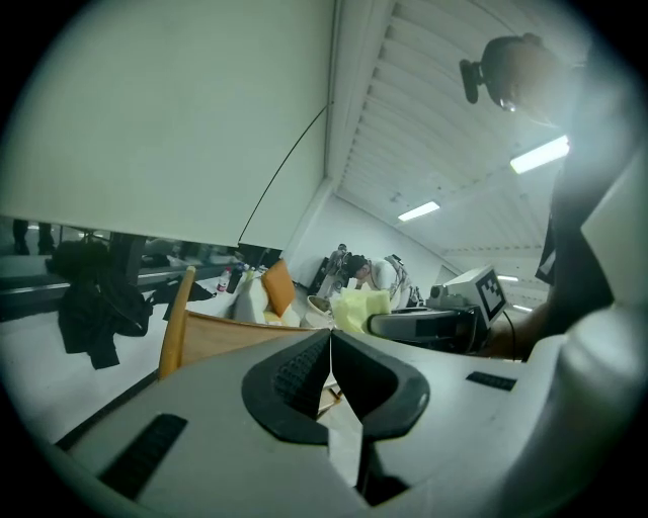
proximity winner pixel (289,355) vs pixel (315,265) ... Pixel (289,355).
proximity winner pixel (407,177) vs pixel (279,256) ... Pixel (407,177).
proximity winner pixel (352,158) vs pixel (399,241) ... Pixel (352,158).
pixel (370,181) depth (from camera) ... 2.97 meters.
